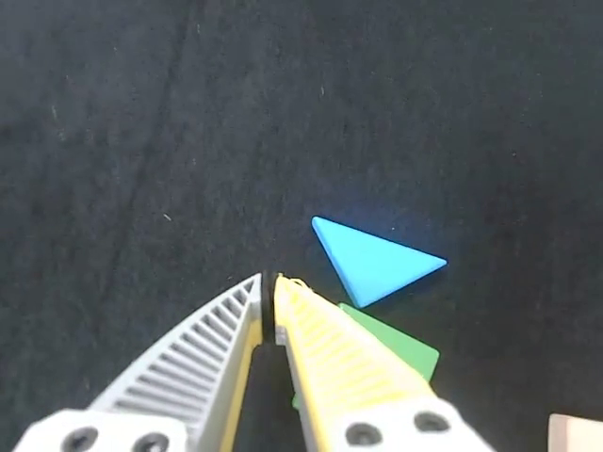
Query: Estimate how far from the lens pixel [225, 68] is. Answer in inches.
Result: 6.5 in
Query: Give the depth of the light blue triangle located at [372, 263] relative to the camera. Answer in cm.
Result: 14.1 cm
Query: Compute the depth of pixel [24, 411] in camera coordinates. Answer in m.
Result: 0.131 m
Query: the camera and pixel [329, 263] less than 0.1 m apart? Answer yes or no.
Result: no
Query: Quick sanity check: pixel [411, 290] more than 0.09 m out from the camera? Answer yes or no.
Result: yes
